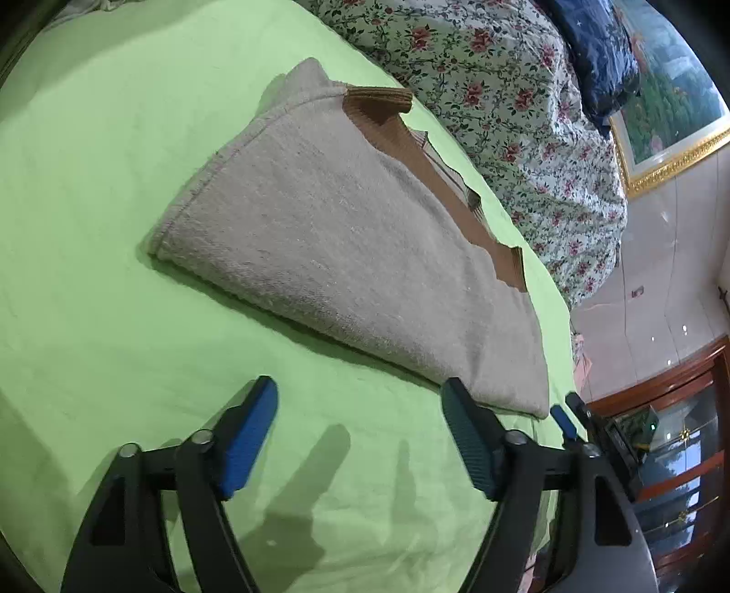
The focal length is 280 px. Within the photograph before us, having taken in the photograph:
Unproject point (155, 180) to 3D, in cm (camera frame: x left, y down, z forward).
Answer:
(10.9, -6.7, 11.0)

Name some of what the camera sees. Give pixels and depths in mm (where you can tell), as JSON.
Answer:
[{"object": "dark blue cloth", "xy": [598, 50]}, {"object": "floral quilt", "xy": [493, 82], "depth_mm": 341}, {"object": "beige knitted garment", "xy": [338, 237]}, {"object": "green sheet", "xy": [114, 183]}, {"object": "wooden cabinet", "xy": [675, 447]}]

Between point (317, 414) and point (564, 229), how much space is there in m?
0.824

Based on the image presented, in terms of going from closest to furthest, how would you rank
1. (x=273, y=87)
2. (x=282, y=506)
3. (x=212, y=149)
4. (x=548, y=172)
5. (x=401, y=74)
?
(x=282, y=506), (x=212, y=149), (x=273, y=87), (x=401, y=74), (x=548, y=172)

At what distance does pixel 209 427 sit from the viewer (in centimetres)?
10.0

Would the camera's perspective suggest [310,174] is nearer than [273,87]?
Yes

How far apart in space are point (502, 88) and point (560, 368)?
60.7 cm

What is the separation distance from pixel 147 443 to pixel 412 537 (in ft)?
0.579

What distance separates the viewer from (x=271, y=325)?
0.455 ft

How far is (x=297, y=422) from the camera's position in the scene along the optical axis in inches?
5.15

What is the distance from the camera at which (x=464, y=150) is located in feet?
1.576

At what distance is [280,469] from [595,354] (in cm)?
220.1

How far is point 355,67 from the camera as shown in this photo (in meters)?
0.294

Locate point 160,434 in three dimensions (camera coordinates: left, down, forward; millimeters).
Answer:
(80, 51, 83)

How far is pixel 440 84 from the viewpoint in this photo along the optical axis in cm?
36.9

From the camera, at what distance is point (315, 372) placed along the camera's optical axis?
0.148 metres

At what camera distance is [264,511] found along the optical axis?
9.9 centimetres

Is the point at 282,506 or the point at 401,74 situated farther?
the point at 401,74
